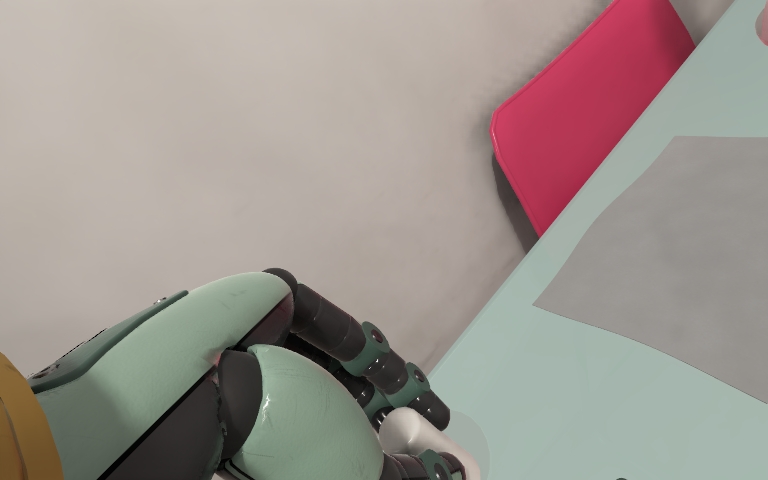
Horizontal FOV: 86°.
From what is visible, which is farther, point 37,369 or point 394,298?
point 394,298

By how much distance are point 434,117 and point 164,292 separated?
39.2 cm

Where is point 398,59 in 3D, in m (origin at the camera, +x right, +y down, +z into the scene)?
(0.018, -0.222, 0.510)

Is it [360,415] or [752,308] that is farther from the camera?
[752,308]

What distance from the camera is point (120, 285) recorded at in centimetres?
42.8

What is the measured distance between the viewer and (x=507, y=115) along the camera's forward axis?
1.839ft

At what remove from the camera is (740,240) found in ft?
1.07

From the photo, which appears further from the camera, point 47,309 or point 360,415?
point 47,309

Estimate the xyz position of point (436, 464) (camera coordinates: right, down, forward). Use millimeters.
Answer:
(14, 61, 113)

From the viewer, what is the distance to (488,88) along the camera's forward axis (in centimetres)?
58.6

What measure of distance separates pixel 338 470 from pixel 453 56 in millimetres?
557

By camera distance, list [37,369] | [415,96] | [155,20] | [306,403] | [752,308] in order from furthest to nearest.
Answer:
[415,96]
[37,369]
[155,20]
[752,308]
[306,403]

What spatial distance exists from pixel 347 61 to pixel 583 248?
329 mm

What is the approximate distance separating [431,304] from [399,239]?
0.13 meters

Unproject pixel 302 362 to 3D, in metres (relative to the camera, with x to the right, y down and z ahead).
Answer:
(-0.016, 0.024, 0.081)

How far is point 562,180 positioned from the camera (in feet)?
1.99

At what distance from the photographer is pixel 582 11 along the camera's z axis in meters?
0.63

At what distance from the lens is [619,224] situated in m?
0.40

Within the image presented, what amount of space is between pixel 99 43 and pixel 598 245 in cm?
49.4

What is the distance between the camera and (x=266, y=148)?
462mm

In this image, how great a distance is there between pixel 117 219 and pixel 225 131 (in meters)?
0.14

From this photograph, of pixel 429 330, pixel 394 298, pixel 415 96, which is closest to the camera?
pixel 415 96

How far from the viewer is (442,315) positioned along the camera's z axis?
0.66 metres
